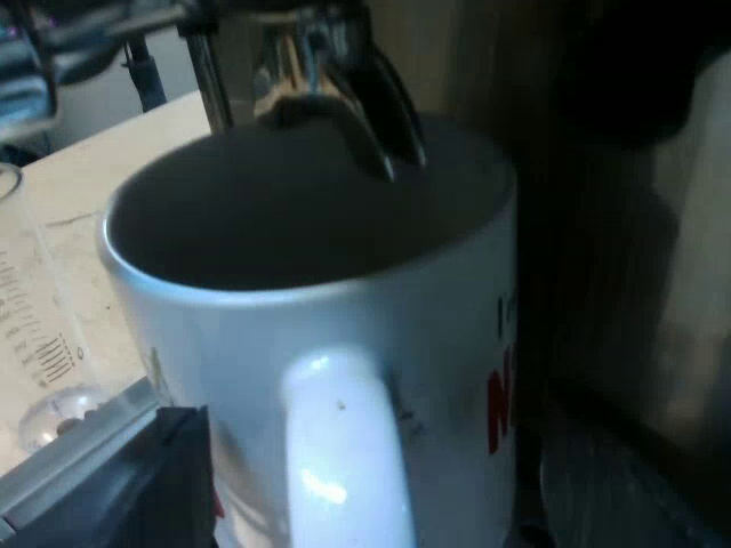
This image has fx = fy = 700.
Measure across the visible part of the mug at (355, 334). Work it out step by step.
Physical size ~ 7.3 cm
Endpoints: (135, 334), (514, 334)
Size in the image = 514 - 135 = 379 px
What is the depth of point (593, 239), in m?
0.148
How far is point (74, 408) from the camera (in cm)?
30.0
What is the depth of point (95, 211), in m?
0.465
